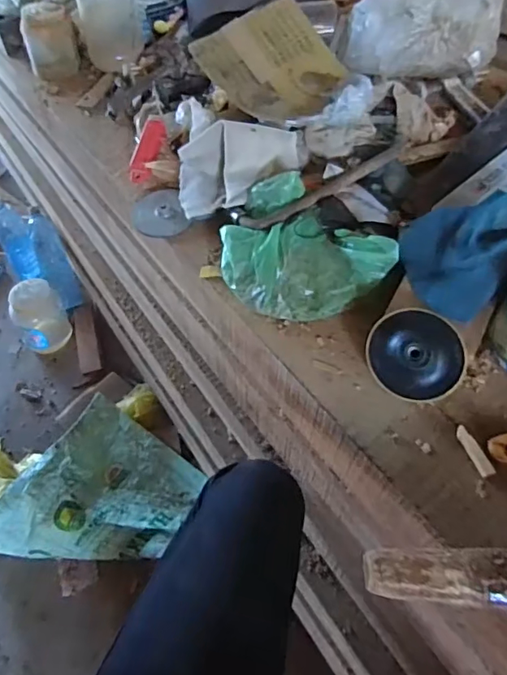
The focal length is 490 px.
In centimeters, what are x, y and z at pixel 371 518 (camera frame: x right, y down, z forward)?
(12.1, 18.2, 56.8)

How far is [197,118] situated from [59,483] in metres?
0.739

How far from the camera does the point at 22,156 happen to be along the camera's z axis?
1.340 m

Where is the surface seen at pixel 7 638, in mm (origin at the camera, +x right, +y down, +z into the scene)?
(-455, 540, 967)

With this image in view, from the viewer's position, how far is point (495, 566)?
1.341ft

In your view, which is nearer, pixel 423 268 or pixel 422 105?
pixel 423 268

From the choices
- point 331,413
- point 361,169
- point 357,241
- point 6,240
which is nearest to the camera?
point 331,413

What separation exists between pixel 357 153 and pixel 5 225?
1.033 metres

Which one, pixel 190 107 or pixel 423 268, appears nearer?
pixel 423 268

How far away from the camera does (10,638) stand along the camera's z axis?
38.08 inches

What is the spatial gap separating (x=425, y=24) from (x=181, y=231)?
1.669ft

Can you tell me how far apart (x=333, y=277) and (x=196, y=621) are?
0.382m

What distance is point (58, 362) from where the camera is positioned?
4.253ft

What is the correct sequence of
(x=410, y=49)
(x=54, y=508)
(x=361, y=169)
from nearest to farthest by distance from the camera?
1. (x=361, y=169)
2. (x=410, y=49)
3. (x=54, y=508)

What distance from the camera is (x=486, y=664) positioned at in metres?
0.525

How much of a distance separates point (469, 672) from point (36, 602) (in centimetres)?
78.1

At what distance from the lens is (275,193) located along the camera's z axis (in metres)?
0.619

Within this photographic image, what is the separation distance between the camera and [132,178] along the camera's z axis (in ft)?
2.319

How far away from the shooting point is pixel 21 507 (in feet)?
3.156

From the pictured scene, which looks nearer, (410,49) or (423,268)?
(423,268)

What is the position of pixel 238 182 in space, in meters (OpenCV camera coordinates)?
(-0.021, -0.215, 0.644)

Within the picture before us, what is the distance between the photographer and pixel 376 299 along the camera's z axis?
0.569 metres

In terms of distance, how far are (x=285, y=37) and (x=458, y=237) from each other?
487 millimetres
